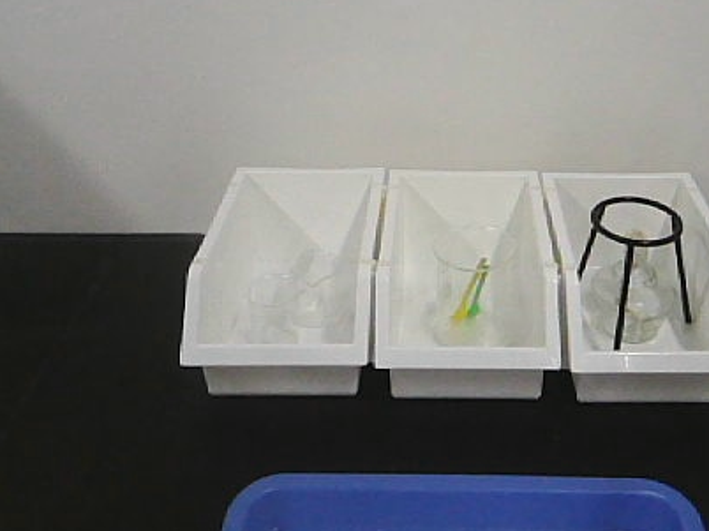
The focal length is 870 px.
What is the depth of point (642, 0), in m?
0.882
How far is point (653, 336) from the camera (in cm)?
82.5
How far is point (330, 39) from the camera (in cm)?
90.6
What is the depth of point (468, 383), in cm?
74.5
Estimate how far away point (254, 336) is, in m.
0.832
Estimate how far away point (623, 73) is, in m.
0.917
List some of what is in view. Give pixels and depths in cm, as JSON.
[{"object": "small glassware in left bin", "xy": [284, 307], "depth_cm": 84.2}, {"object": "black metal tripod stand", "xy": [597, 230], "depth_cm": 89.9}, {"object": "glass beaker in middle bin", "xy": [471, 304], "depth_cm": 81.8}, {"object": "green plastic spatula", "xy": [475, 309], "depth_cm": 82.6}, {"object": "yellow plastic spatula", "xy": [461, 313], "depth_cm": 82.8}, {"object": "glass flask in bin", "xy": [648, 297], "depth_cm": 85.6}]
